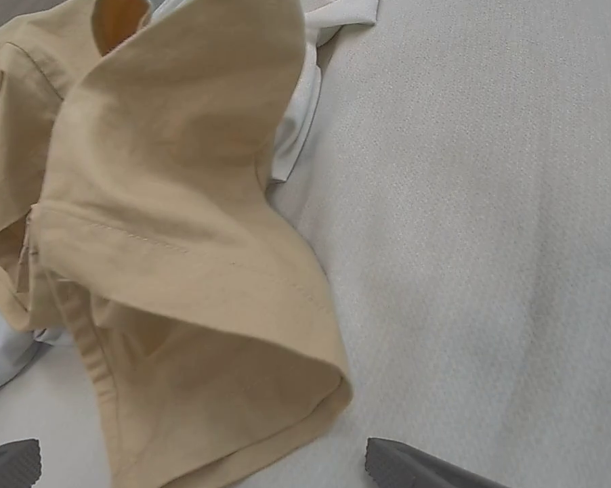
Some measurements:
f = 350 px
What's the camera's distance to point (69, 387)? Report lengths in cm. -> 17.6 cm
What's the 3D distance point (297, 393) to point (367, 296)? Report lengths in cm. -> 4.1 cm
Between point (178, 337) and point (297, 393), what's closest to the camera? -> point (297, 393)
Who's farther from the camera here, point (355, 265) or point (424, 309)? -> point (355, 265)
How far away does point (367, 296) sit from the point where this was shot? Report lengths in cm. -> 12.6 cm
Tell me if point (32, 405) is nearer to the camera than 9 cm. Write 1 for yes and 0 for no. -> 0
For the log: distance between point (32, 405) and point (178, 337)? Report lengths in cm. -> 16.3 cm
